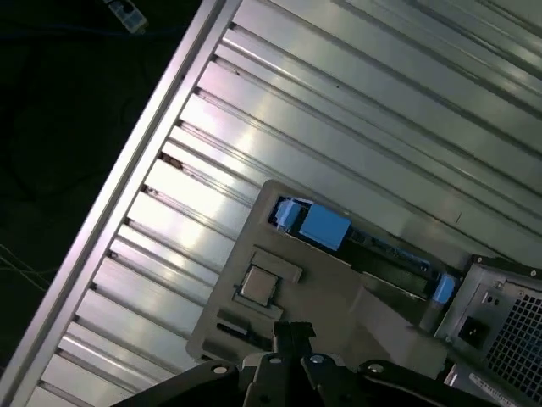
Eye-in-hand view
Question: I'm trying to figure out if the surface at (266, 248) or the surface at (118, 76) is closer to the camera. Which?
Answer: The surface at (266, 248)

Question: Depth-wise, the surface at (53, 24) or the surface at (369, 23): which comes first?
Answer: The surface at (369, 23)

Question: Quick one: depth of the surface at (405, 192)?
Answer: 14.5 inches

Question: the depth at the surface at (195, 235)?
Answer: 14.3 inches

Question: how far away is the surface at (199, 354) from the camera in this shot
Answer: 13.3 inches

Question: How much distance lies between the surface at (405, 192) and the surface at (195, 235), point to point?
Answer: 9.2 inches

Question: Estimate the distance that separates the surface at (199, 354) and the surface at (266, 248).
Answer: 5.0 inches

